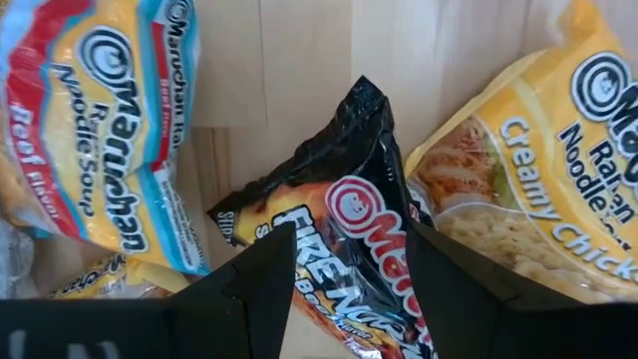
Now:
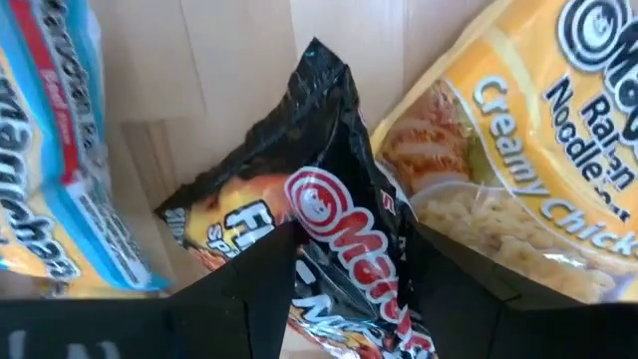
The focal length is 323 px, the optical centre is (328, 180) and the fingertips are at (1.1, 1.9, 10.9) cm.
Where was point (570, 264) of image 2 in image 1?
[577, 285]
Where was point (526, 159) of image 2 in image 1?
[542, 186]
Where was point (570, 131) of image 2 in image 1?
[580, 167]
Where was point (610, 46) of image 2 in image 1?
[614, 103]
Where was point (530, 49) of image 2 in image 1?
[549, 98]
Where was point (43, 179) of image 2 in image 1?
[141, 163]
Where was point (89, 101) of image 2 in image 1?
[183, 105]
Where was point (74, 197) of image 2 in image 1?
[159, 182]
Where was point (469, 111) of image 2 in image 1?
[495, 143]
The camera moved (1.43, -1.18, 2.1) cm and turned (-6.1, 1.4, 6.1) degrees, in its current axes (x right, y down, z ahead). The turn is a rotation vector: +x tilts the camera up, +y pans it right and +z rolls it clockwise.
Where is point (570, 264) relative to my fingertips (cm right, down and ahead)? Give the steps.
Match in image 1: (577, 285)
Lens distortion: small
With the camera's turn undone = (577, 285) rotated by (6.1, -1.4, -6.1) degrees = (566, 221)
Shift in y = 221 - 264 = -43 px
Pixels from centre = 221 - 180 = 41 px
Depth = (focal length · move down - pixels from centre · move ahead) / shift = (323 · (-1.18) - 41 · 2.1) / (-43) = (-381.14 - 86.1) / (-43) = -467.24 / (-43) = 10.9 cm
Right of the camera = (x - centre x) · depth / focal length = (570 - 328) · 10.9 / 323 = 8.2 cm
Down from the camera = (y - centre y) · depth / focal length = (264 - 180) · 10.9 / 323 = 2.8 cm
From the fingertips = (right, down, depth) - fingertips = (8.2, 2.8, 10.9) - (1.1, 1.9, 10.9) = (7.1, 0.9, 0.0) cm
If I closed now, would that point be between the fingertips? no
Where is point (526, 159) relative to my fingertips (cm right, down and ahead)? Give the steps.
Match in image 1: (542, 186)
Lens distortion: small
With the camera's turn undone = (542, 186) rotated by (6.1, -1.4, -6.1) degrees = (530, 130)
Shift in y = 130 - 159 = -29 px
Pixels from centre = 130 - 180 = -50 px
Depth = (focal length · move down - pixels from centre · move ahead) / shift = (323 · (-1.18) - (-50) · 2.1) / (-29) = (-381.14 - (-105)) / (-29) = -276.14 / (-29) = 9.5 cm
Right of the camera = (x - centre x) · depth / focal length = (526 - 328) · 9.5 / 323 = 5.8 cm
Down from the camera = (y - centre y) · depth / focal length = (159 - 180) · 9.5 / 323 = -0.6 cm
From the fingertips = (right, down, depth) - fingertips = (5.8, -0.6, 9.5) - (1.1, 1.9, 10.9) = (4.7, -2.5, -1.4) cm
If I closed now, would that point be between the fingertips? no
